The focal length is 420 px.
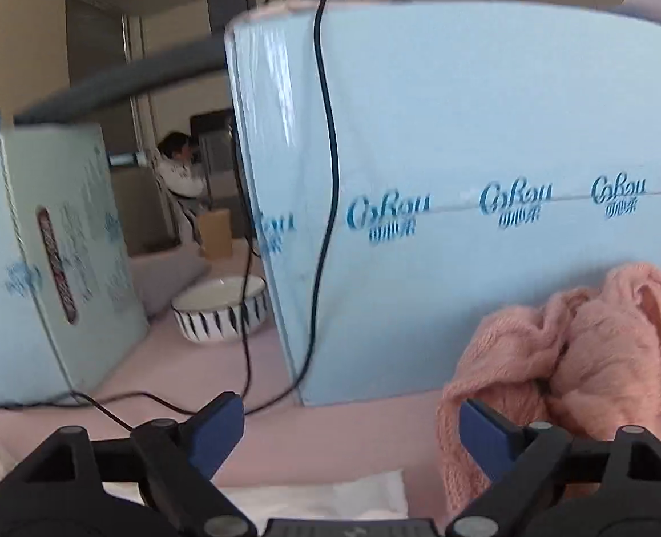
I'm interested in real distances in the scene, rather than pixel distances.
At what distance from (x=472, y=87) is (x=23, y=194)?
37.1cm

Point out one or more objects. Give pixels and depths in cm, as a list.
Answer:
- white cloth (328, 494): 21.9 cm
- light-blue Cobou carton (523, 123): 24.0 cm
- pink knitted garment (637, 346): 14.0 cm

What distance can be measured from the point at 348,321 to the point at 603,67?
25.3cm

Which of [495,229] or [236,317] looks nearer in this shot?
[495,229]

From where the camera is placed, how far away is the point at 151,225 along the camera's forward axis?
3328mm

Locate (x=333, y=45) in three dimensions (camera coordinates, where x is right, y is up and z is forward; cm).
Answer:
(0.0, 13.4, 23.1)

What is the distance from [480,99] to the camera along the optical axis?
0.237 m

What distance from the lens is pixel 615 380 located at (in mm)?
132

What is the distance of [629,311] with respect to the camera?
6.50 inches

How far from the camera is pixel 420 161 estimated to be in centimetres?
25.0

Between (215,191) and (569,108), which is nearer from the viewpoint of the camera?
(569,108)

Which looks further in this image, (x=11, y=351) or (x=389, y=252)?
(x=11, y=351)

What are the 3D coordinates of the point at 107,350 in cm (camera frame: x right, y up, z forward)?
(-24.3, -8.4, 41.1)

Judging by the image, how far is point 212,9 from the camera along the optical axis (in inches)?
12.58

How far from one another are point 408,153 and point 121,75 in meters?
0.275

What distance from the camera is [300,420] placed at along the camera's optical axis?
293mm

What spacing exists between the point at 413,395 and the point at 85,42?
3629 mm

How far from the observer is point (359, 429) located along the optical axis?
27.1 centimetres
